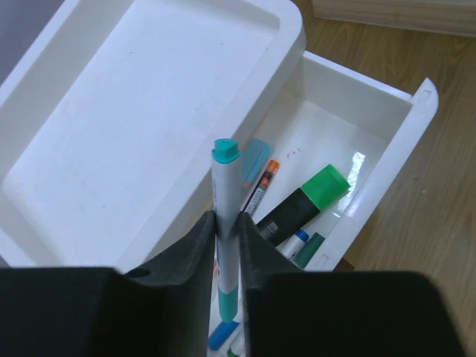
What's the fingertip-to-target distance if the target is the white pen @ (227,182)? A rough figure will do. Reply in plain English.
Answer:
Distance from the fingertips to the white pen @ (227,182): 3 centimetres.
How far from the tips of my gripper is the blue cap @ (301,234)? A rough figure will do. Reply in plain English.
Answer:
The distance separating the blue cap @ (301,234) from the fingertips is 10 centimetres.
